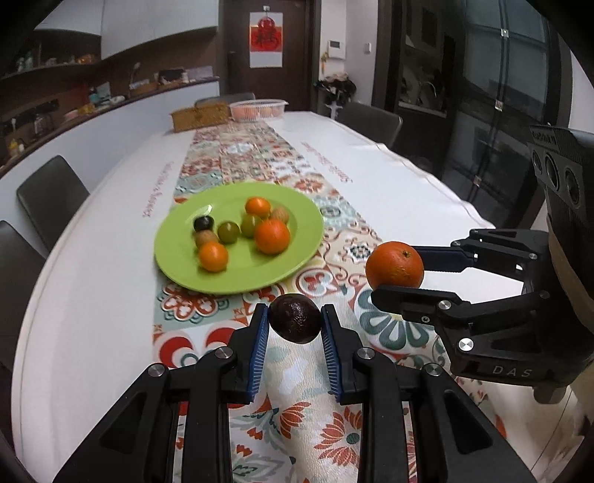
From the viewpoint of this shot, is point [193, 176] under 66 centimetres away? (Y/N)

Y.

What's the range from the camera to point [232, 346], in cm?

Approximately 8.5 centimetres.

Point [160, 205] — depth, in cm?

Approximately 35.6 centimetres.

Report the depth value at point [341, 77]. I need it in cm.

Approximately 166.1 centimetres.

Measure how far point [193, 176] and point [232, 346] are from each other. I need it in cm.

Approximately 44.9 centimetres.

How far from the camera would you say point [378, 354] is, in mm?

Approximately 76 millimetres.

